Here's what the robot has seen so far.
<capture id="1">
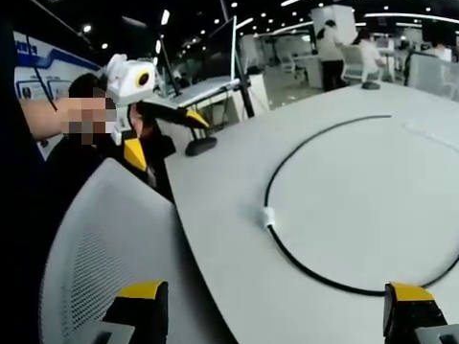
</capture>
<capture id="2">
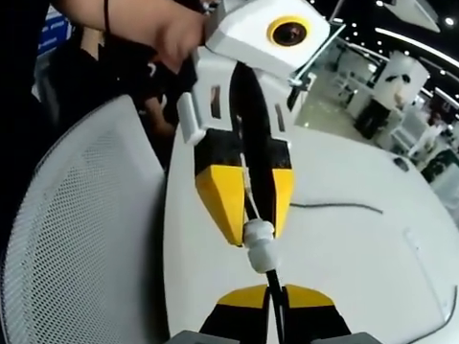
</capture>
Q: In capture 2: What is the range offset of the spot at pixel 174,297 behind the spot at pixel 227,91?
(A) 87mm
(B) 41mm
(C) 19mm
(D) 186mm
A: (A)
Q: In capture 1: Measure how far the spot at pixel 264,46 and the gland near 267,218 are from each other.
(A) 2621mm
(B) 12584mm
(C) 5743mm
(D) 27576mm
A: (C)
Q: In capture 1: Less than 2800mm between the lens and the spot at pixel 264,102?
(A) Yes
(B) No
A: (A)
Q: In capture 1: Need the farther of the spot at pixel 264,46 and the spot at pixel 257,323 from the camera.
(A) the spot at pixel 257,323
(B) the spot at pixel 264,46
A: (B)
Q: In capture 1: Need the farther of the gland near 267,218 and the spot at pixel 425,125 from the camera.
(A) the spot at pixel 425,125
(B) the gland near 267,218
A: (A)
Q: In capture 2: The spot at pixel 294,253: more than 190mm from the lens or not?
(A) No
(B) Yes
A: (B)
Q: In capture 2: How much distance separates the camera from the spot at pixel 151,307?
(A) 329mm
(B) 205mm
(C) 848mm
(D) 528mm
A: (B)
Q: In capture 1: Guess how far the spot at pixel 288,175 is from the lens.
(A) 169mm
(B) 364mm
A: (B)
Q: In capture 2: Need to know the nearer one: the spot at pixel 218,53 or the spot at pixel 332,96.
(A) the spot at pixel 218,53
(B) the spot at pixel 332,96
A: (A)
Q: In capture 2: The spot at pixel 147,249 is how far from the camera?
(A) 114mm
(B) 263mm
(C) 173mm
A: (B)
